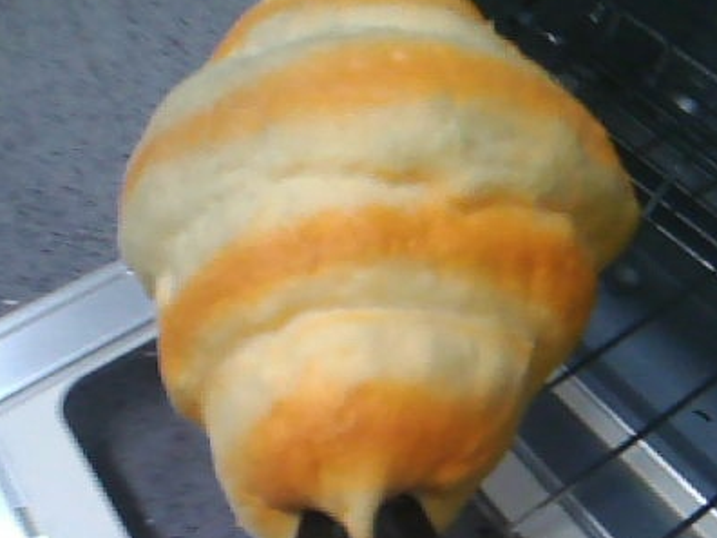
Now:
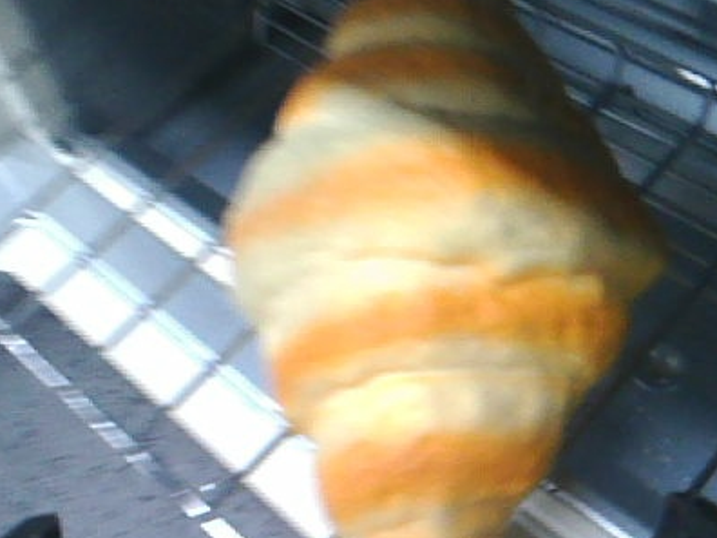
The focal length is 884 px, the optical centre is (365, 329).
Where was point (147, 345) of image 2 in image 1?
hidden
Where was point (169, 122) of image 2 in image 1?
hidden
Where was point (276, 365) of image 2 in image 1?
moved
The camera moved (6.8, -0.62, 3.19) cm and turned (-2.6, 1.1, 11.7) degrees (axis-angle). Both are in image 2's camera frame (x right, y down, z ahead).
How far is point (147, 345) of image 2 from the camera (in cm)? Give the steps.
Same point in image 1: hidden, so can't triangulate
Depth by eye ≈ 24.7 cm
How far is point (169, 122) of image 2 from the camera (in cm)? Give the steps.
Same point in image 1: hidden, so can't triangulate
Depth by eye ≈ 28.6 cm
